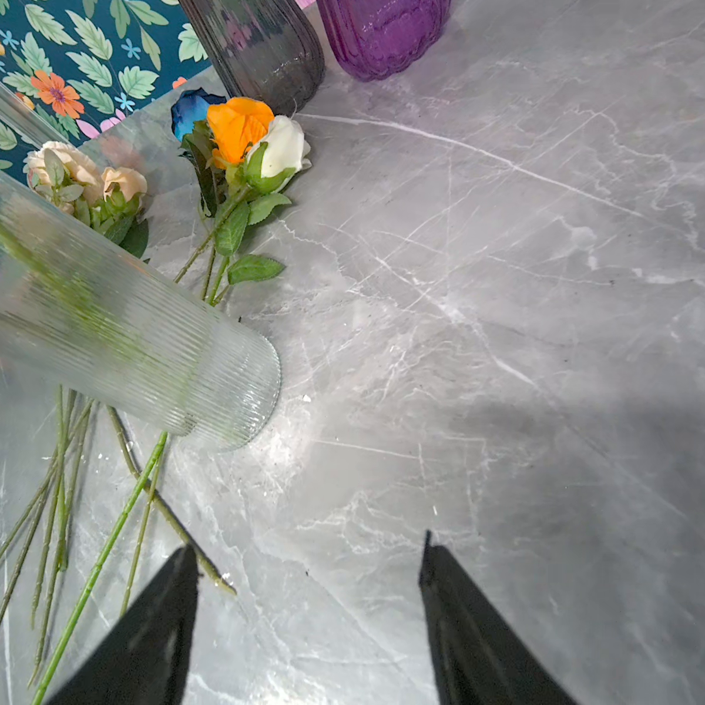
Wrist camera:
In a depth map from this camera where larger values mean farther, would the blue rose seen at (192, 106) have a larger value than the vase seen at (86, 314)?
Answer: yes
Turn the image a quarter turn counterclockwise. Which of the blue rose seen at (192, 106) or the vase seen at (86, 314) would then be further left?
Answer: the blue rose
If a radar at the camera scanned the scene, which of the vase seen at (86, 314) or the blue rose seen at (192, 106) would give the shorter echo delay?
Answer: the vase
